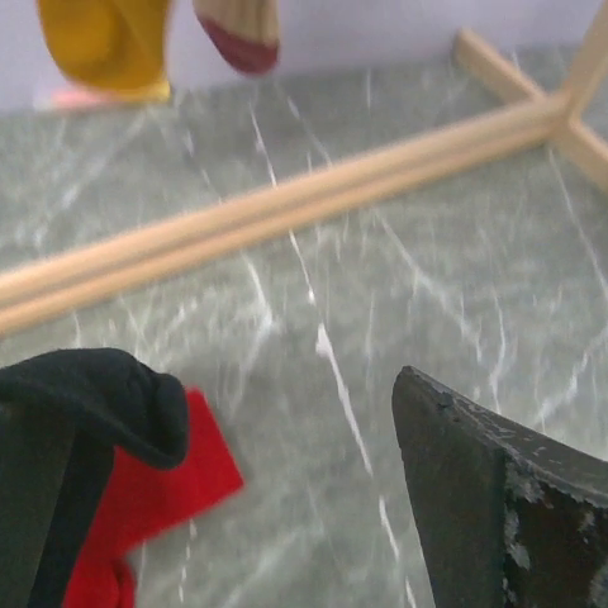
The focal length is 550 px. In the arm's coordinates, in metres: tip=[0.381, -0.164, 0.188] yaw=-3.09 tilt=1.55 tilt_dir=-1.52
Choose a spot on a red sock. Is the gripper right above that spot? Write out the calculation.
Red sock: pixel (165, 488)
Where the gripper would land: (231, 541)
Gap right in the picture ≈ -0.034 m
Gap up in the picture ≈ 0.020 m
Picture right, in the arm's axes = (cos(yaw), sin(yaw)) = (cos(-3.09), sin(-3.09)) = (-0.999, -0.052)
Picture up, in the arm's axes = (-sin(yaw), cos(yaw)) = (0.052, -0.999)
Move = gap right × picture right + gap up × picture up = -0.034 × (-0.999, -0.052) + 0.020 × (0.052, -0.999) = (0.035, -0.018) m
Target = tip + move = (0.381, -0.164) + (0.035, -0.018) = (0.416, -0.182) m
Distance to move = √(0.035² + (-0.018)²) = 0.039 m
Lined up (within 0.02 m)? 0.039 ≥ 0.02, so no
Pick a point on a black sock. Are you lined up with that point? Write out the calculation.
Black sock: pixel (88, 386)
Where the gripper would land: (231, 541)
Gap right in the picture ≈ -0.039 m
Gap up in the picture ≈ -0.004 m
Picture right, in the arm's axes = (cos(yaw), sin(yaw)) = (cos(-3.09), sin(-3.09)) = (-0.999, -0.052)
Picture up, in the arm's axes = (-sin(yaw), cos(yaw)) = (0.052, -0.999)
Move = gap right × picture right + gap up × picture up = -0.039 × (-0.999, -0.052) + (-0.004) × (0.052, -0.999) = (0.039, 0.006) m
Target = tip + move = (0.381, -0.164) + (0.039, 0.006) = (0.420, -0.158) m
Distance to move = √(0.039² + 0.006²) = 0.039 m
Lined up (within 0.02 m)? 0.039 ≥ 0.02, so no
